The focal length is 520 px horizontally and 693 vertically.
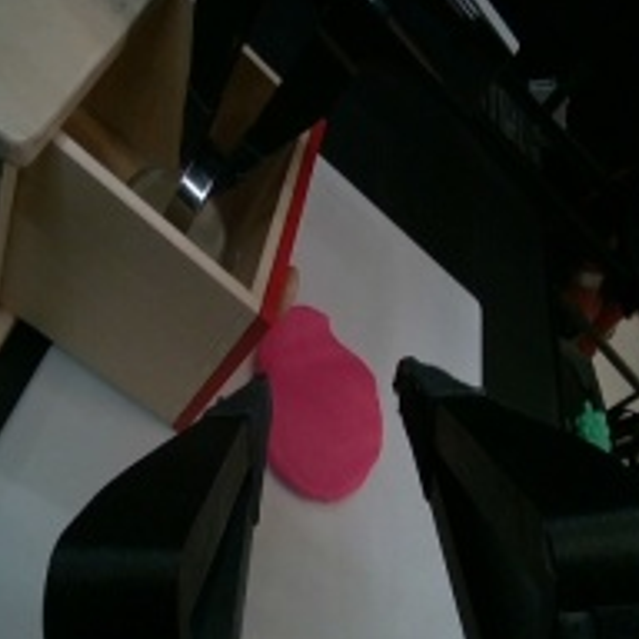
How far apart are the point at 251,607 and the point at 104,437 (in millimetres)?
95

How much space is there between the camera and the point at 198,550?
7.9 centimetres

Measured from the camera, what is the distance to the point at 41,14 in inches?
6.94

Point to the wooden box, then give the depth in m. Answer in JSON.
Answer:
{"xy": [21, 44], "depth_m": 0.167}

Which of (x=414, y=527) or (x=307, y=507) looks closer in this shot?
(x=307, y=507)

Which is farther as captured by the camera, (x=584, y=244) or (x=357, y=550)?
(x=584, y=244)

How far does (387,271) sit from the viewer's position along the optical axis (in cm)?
43.1

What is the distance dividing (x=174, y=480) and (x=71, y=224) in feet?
0.444

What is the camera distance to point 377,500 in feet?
1.082

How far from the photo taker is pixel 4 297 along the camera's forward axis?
0.228m

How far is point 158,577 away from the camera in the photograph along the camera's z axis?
71mm

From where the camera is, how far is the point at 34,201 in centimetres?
19.1

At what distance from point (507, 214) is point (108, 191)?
53.8 centimetres

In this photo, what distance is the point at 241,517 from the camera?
4.59 inches

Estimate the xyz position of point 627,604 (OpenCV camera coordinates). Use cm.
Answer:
(4.2, 2.9, 7.2)

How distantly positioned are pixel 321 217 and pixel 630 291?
21.17 inches

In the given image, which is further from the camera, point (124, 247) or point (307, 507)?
point (307, 507)

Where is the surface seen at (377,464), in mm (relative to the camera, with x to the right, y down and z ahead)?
(38, 71, 341)
